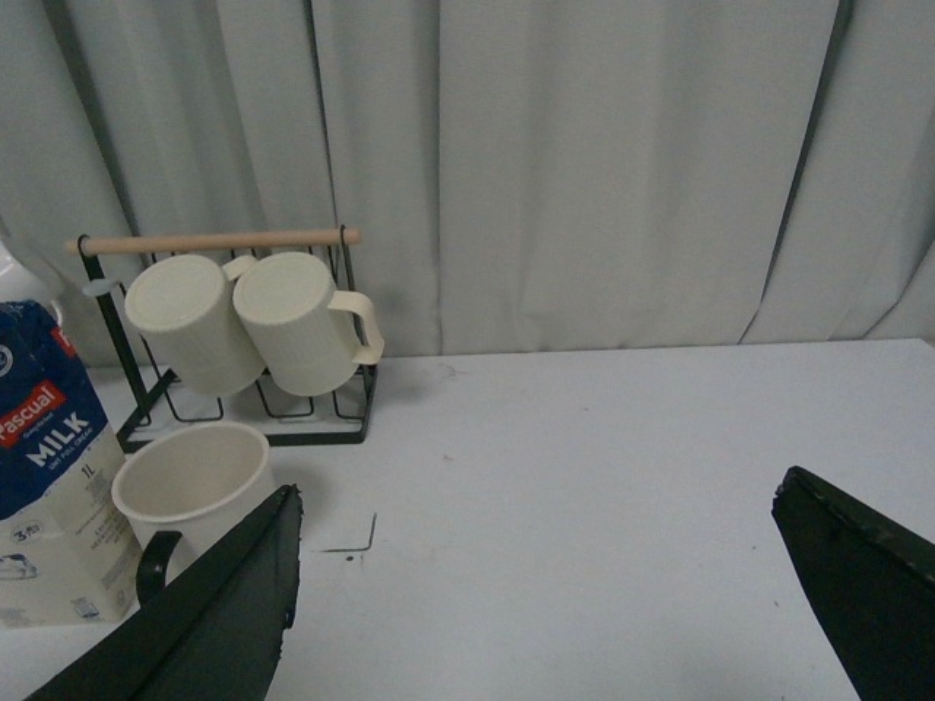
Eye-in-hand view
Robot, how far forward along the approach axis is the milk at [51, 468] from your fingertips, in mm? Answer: 168
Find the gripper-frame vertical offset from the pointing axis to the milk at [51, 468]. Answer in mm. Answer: down by 142
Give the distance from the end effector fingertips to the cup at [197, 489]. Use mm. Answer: 386
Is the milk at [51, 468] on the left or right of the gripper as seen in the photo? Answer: left
